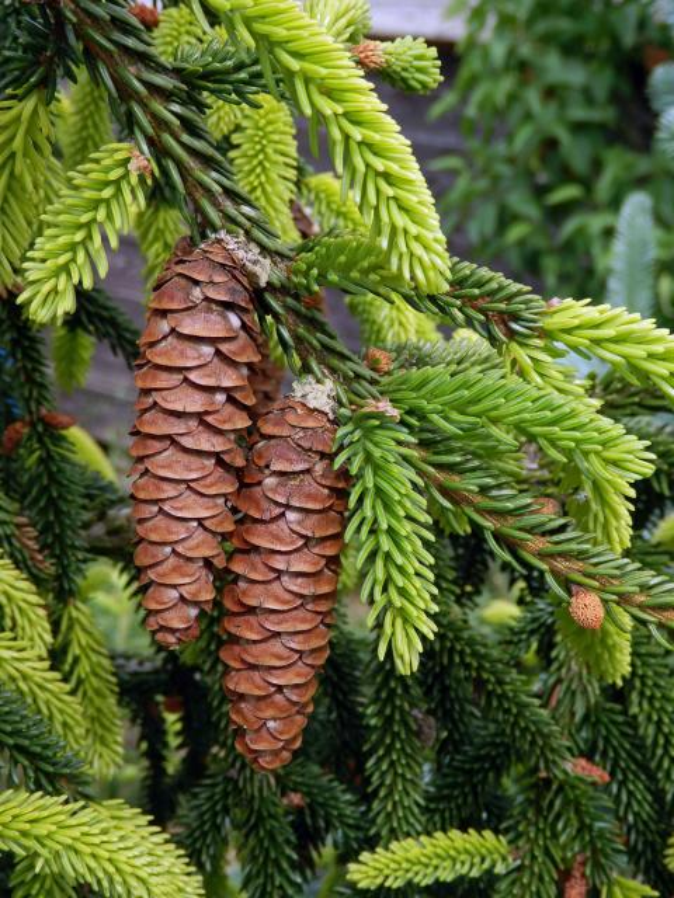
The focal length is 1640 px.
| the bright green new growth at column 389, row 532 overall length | 5.3 cm |
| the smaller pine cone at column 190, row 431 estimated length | 8.4 cm |
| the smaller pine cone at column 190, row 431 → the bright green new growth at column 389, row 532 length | 4.6 cm |
